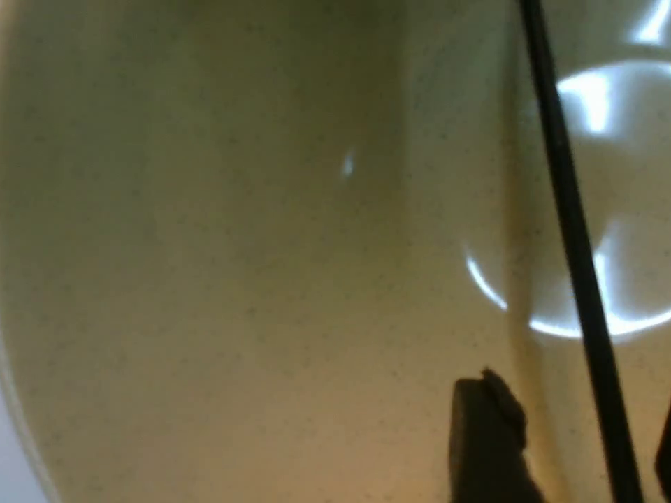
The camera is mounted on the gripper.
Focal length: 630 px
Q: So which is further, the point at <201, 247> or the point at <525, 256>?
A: point at <525, 256>
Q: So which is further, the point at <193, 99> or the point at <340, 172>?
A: point at <340, 172>
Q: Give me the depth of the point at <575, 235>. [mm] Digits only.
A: 168
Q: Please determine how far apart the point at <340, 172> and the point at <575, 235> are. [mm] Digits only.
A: 65
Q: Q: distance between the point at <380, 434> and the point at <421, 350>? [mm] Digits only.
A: 25
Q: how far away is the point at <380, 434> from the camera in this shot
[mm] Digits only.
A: 165
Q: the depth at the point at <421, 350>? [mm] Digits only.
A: 170
